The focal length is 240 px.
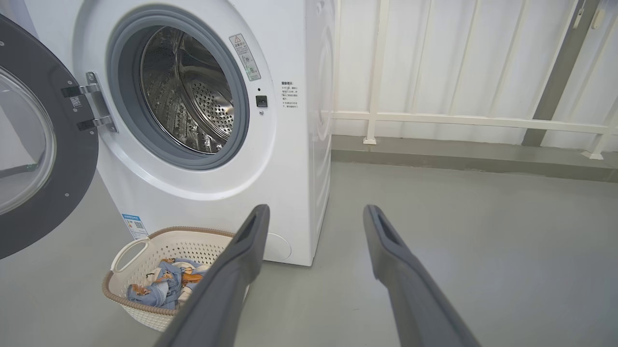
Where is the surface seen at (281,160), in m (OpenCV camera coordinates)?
(-0.053, -0.025, 0.496)

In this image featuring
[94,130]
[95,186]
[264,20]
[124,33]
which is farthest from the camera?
[95,186]

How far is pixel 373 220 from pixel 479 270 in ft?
2.452

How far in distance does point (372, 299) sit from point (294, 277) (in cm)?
20.4

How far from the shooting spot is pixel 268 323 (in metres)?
0.529

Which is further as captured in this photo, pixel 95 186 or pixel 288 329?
pixel 95 186

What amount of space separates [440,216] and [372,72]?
0.745 meters

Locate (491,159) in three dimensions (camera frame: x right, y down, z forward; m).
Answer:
(0.880, -0.063, 1.123)

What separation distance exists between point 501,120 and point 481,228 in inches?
25.28

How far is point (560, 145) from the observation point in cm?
120.1

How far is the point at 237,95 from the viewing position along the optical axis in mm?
458

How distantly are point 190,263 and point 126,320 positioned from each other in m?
0.178

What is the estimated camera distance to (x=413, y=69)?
1.154m

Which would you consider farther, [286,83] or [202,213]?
[202,213]

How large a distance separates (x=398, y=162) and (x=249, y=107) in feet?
3.149

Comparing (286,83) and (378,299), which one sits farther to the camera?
(378,299)

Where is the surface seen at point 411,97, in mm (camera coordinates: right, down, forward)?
(529, -380, 1212)

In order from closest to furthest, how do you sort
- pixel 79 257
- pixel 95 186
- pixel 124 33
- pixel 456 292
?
1. pixel 124 33
2. pixel 456 292
3. pixel 79 257
4. pixel 95 186

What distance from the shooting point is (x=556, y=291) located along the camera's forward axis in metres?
0.566

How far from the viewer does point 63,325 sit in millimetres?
521

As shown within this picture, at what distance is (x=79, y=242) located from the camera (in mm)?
771

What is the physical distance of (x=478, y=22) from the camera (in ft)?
3.281

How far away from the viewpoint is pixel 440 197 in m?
0.966
